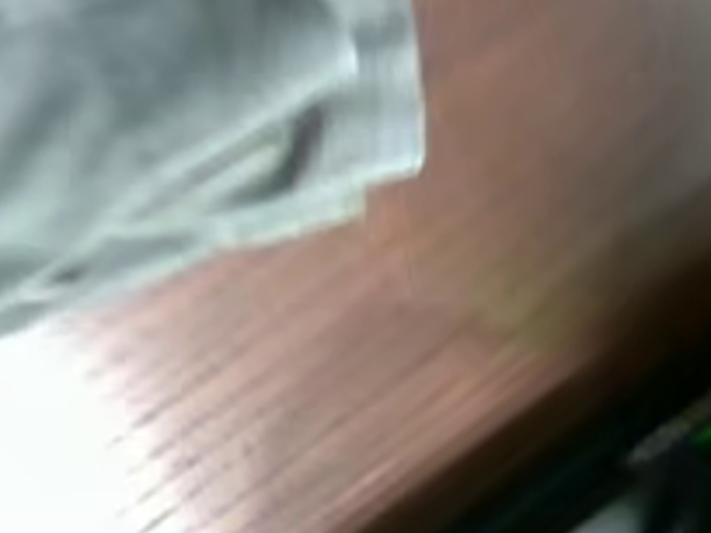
Q: From the viewpoint of this shot, is point (x=325, y=290) under 100 millimeters away?
A: nope
Q: From the viewpoint of this shot, is point (x=604, y=256) under 130 millimeters away?
A: nope
Q: From the viewpoint of this shot, is point (x=426, y=280) under 500 millimeters away?
A: yep
Q: From the viewpoint of this shot, is point (x=479, y=67) under 590 millimeters away?
A: yep
